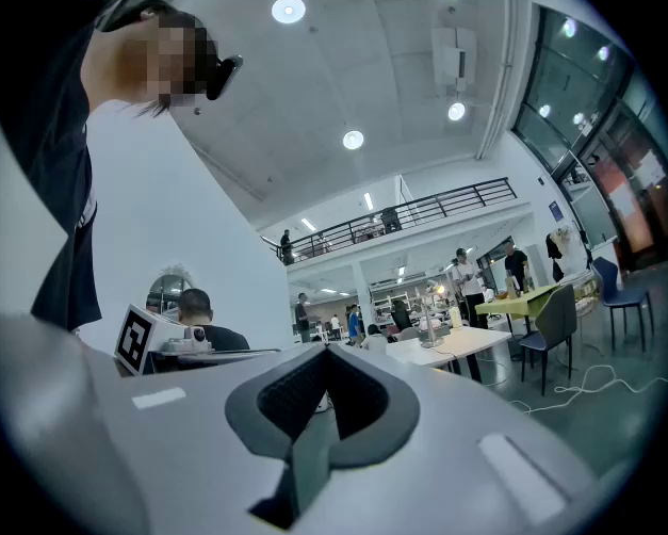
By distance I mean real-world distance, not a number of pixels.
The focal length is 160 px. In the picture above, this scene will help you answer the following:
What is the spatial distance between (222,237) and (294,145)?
4213 millimetres

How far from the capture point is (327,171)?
4.963 meters

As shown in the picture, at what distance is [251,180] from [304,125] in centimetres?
258.2

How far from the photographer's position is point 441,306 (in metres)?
3.364

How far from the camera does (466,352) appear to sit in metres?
0.610

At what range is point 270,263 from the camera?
2340 mm

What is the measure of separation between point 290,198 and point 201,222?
4570mm

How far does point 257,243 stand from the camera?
2158 millimetres

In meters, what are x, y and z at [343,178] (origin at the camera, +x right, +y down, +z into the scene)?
(0.317, -2.901, 4.866)

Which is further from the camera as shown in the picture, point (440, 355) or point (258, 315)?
point (258, 315)

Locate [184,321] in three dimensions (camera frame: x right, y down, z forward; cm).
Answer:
(-76.2, 27.8, 62.6)

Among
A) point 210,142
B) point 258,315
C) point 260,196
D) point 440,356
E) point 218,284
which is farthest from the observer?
point 260,196

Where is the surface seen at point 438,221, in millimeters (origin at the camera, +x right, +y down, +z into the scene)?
(2535, -1121, 3453)

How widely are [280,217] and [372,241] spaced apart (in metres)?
3.571

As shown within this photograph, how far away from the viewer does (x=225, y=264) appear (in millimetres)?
1555

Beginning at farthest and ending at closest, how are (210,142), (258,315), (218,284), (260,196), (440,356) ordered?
(260,196)
(210,142)
(258,315)
(218,284)
(440,356)

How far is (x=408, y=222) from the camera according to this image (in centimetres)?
401.7

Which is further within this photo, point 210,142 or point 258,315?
point 210,142

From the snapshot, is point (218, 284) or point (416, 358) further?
point (218, 284)

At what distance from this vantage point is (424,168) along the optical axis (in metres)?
4.254

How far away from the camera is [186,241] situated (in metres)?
1.161

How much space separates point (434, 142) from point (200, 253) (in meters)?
6.515

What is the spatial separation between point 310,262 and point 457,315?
3.816m
